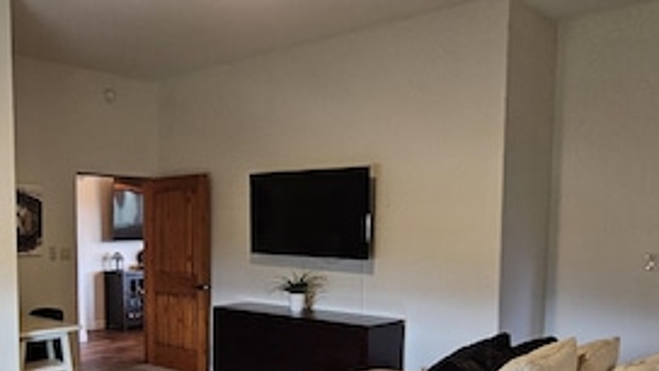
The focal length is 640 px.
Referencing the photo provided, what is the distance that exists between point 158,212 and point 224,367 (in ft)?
6.17

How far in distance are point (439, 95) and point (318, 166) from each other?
3.71 ft

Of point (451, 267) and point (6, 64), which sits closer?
point (6, 64)

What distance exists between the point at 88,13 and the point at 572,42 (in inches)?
139

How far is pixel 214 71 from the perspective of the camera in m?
6.19

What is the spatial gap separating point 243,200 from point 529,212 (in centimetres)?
238

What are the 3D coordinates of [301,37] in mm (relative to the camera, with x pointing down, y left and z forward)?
(-1161, 282, 5445)

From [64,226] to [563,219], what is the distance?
4195 millimetres

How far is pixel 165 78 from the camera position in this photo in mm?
6526

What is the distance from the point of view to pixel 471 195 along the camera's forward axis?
4.79m

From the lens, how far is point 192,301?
6126mm

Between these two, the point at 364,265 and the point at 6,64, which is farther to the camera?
the point at 364,265

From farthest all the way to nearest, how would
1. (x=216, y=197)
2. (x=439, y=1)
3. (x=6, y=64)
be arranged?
(x=216, y=197)
(x=439, y=1)
(x=6, y=64)

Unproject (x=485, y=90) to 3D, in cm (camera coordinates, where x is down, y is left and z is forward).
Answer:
(-60, -98, 477)

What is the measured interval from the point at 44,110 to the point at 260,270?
8.06 ft

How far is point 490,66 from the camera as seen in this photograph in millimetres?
4751

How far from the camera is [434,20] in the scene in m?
5.00

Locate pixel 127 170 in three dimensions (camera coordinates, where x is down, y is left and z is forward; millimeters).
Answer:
(-154, 2063, 6279)

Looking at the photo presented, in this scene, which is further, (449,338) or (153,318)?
(153,318)

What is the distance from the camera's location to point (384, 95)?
17.1 ft

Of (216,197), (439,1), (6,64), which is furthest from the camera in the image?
(216,197)

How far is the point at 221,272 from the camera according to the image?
19.9 feet

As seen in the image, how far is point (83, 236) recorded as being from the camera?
27.4 feet
